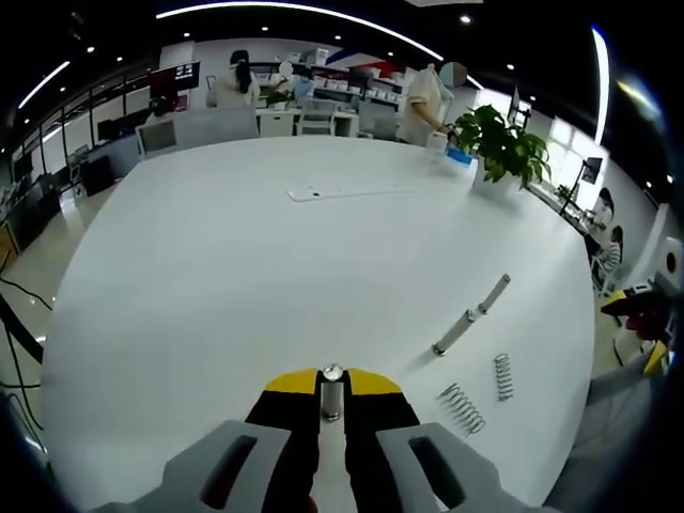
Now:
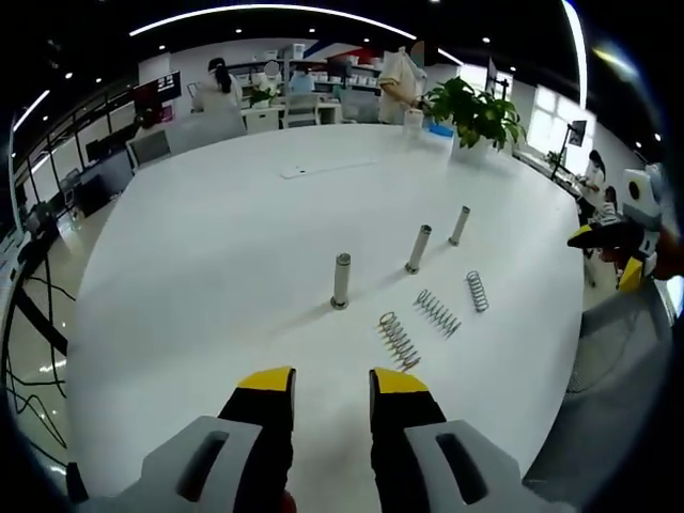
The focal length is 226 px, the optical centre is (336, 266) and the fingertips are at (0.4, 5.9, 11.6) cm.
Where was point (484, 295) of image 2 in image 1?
[510, 380]
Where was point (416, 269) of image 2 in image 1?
[443, 351]
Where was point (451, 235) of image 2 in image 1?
[482, 302]
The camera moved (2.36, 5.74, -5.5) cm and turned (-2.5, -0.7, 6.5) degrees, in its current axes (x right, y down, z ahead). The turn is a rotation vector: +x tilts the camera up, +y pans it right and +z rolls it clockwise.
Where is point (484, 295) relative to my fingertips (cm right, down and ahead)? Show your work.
Same point in image 1: (510, 380)
Lens distortion: too large to triangulate
Estimated depth ≈ 22.5 cm
Right of the camera ≈ 17.5 cm
Down from the camera ≈ 3.4 cm
Offset = (right, down, depth) − fingertips = (17.5, 3.4, 22.5) − (0.4, 5.9, 11.6) = (17.1, -2.5, 10.9) cm
Between the fingers? no
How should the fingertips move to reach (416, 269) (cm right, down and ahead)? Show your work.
Same point in image 1: (443, 351)
Lens distortion: too large to triangulate
Estimated depth ≈ 25.1 cm
Right of the camera ≈ 9.2 cm
Down from the camera ≈ 0.3 cm
Offset = (right, down, depth) − fingertips = (9.2, 0.3, 25.1) − (0.4, 5.9, 11.6) = (8.8, -5.6, 13.5) cm
Between the fingers? no
